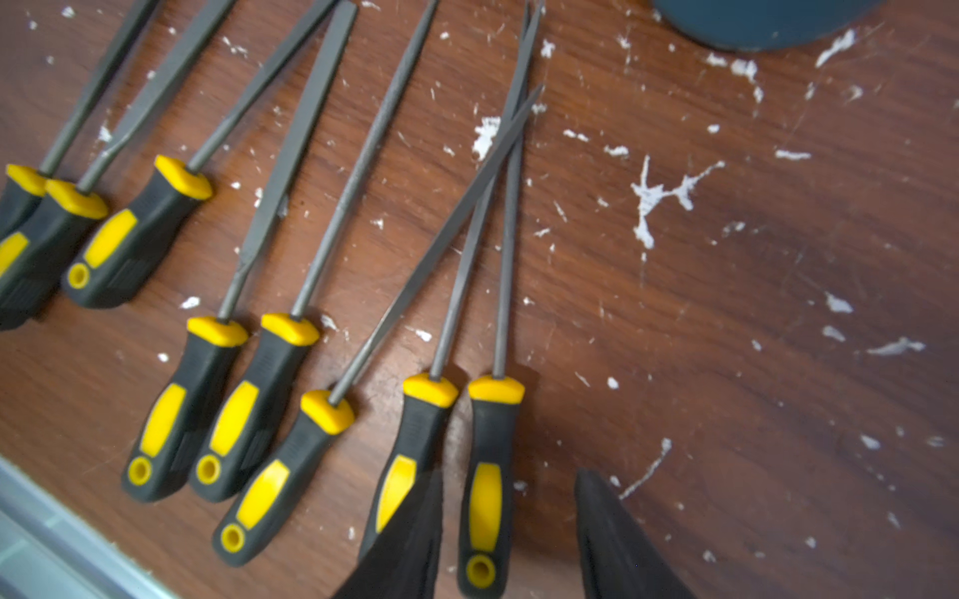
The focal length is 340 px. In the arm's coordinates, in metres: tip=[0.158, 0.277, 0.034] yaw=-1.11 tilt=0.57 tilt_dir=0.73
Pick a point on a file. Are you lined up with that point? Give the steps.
File: pixel (488, 466)
Spot straight below the gripper: (507, 486)
Offset right in the picture: about -0.006 m
Offset up in the picture: about 0.005 m
Picture right, in the arm's axes = (cos(yaw), sin(yaw)) = (cos(-1.11), sin(-1.11)) = (0.445, -0.896)
Picture up, in the arm's axes = (-sin(yaw), cos(yaw)) = (0.896, 0.445)
Move = offset right * picture right + offset up * picture up = -0.006 * (0.445, -0.896) + 0.005 * (0.896, 0.445) = (0.002, 0.008) m
New position = tip + move = (0.158, 0.277) + (0.002, 0.008) = (0.160, 0.285) m
Length of the move = sqrt(0.002^2 + 0.008^2) = 0.008 m
Lined up (within 0.02 m)? 0.008 < 0.02, so yes
